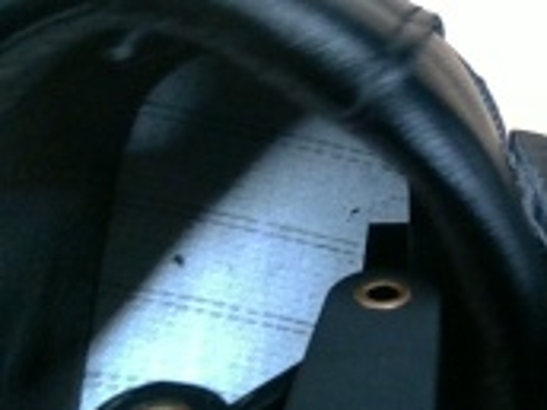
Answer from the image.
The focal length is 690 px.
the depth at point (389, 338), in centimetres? It's about 7.0 cm away.
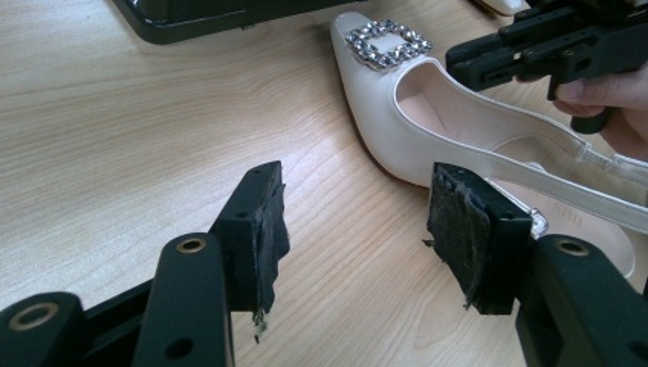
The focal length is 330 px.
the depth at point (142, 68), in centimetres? It's about 18.5 cm away.
